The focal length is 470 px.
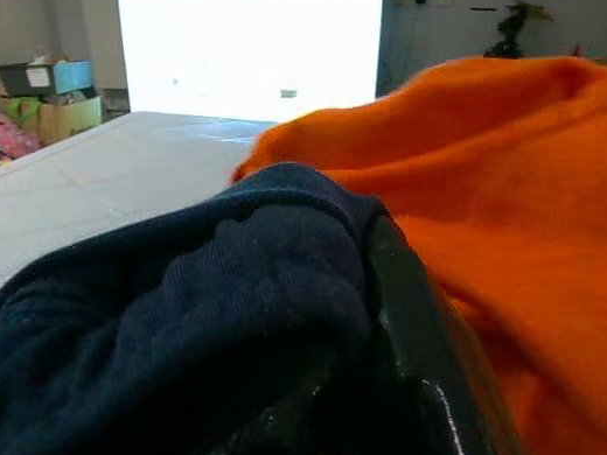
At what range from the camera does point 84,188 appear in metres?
0.52

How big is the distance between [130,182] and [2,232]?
151 millimetres

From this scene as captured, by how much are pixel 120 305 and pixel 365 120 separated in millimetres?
84

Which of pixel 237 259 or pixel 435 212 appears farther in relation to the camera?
pixel 435 212

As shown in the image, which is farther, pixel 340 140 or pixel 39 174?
pixel 39 174

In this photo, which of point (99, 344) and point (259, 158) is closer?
point (99, 344)

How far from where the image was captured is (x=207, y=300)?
62 millimetres

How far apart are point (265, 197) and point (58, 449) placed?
1.73 inches

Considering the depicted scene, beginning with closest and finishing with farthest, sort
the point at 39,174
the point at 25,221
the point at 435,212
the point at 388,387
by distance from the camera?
the point at 388,387
the point at 435,212
the point at 25,221
the point at 39,174

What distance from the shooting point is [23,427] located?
0.06 metres

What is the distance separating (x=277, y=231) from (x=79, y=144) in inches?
28.58

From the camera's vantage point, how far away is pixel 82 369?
0.210 feet

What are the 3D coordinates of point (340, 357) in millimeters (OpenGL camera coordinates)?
(5, -16, -60)

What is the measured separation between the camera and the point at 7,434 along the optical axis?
0.06 metres

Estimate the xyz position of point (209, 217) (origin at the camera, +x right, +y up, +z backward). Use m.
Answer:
(-0.015, 0.002, -0.076)

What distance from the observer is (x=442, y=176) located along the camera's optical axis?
4.92 inches

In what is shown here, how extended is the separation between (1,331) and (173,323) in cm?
3.2

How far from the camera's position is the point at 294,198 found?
77 mm

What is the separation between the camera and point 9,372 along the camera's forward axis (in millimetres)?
66

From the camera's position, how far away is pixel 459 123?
132mm

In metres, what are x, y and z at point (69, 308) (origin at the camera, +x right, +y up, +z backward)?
(-0.037, -0.013, -0.075)

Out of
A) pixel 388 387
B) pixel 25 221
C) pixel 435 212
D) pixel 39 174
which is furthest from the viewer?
pixel 39 174

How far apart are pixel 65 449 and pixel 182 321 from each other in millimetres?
21
